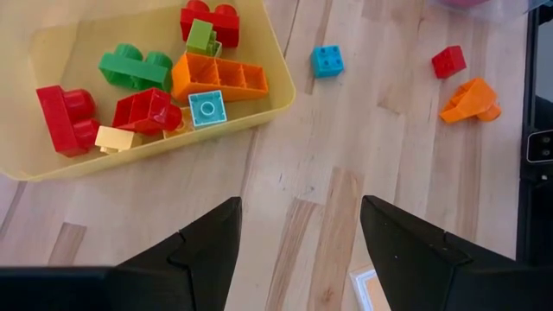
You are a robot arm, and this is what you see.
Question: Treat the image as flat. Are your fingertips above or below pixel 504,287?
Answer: above

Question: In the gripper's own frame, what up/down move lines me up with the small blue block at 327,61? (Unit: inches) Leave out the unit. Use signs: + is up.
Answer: +2.0

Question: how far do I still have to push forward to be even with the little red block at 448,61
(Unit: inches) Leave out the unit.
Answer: 11.7

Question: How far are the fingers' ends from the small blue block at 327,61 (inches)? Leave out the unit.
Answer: 10.7

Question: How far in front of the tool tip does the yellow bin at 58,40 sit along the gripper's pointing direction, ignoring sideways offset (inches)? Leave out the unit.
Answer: 9.1

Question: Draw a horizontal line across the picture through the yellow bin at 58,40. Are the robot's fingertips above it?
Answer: no

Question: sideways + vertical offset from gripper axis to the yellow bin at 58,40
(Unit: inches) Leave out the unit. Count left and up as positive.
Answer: [+10.0, +2.9]

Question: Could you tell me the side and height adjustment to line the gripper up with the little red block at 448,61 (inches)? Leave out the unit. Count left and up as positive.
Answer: [-8.5, +2.0]

